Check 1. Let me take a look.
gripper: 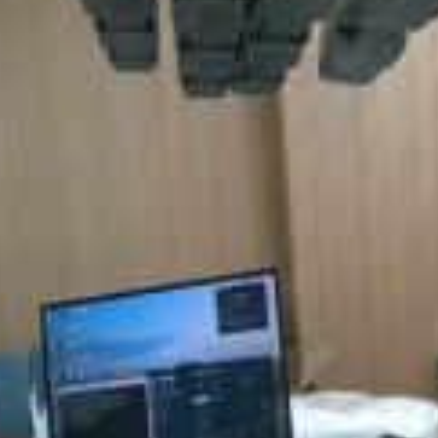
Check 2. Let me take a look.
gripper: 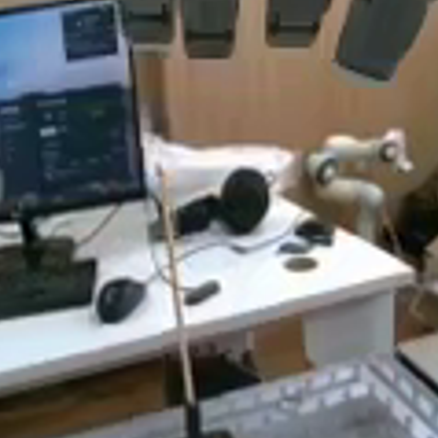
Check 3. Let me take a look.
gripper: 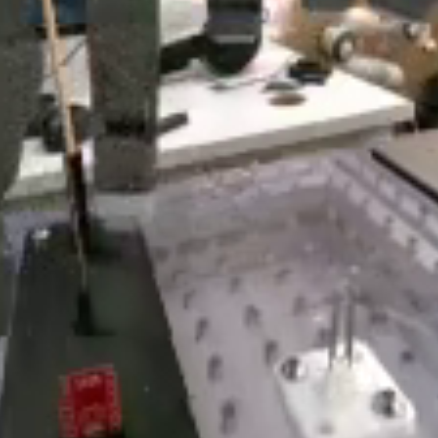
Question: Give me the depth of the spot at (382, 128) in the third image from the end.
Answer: 2.67 m.

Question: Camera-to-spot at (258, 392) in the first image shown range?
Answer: 1.05 m.

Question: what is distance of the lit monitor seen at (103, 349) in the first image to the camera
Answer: 1.09 m.

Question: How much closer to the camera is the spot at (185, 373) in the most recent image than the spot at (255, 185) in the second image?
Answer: 0.85 m.

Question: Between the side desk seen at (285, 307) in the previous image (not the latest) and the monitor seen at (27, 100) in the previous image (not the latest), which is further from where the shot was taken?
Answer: The monitor.

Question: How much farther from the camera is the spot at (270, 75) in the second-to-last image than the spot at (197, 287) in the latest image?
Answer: 2.47 m.

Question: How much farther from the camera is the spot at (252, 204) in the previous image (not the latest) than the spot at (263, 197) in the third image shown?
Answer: 0.70 m.

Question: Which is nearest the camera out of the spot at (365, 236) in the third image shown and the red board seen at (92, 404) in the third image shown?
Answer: The red board seen at (92, 404) in the third image shown.

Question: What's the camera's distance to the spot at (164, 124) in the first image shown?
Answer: 2.82 m.

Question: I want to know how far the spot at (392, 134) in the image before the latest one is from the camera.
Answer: 2.86 m.

